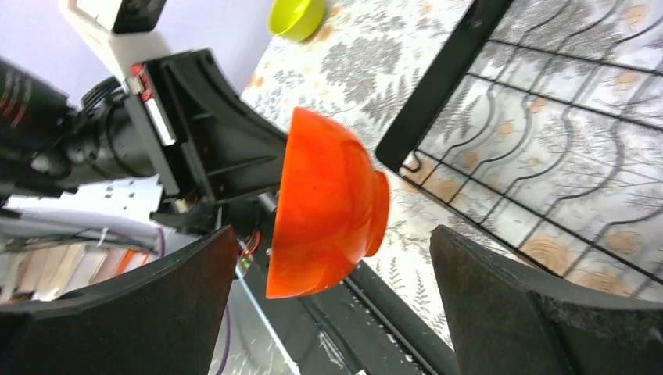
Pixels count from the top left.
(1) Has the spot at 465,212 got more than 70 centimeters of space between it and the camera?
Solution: No
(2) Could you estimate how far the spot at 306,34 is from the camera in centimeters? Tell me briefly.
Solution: About 56.9 centimeters from the camera.
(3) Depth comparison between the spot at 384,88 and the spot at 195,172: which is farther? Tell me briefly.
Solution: The spot at 384,88 sits farther back.
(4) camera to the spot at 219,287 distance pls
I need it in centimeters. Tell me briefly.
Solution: Roughly 12.7 centimeters.
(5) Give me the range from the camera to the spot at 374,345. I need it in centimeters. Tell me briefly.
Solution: It's 35.1 centimeters away.
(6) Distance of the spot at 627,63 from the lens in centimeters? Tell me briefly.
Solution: 27.2 centimeters from the camera.
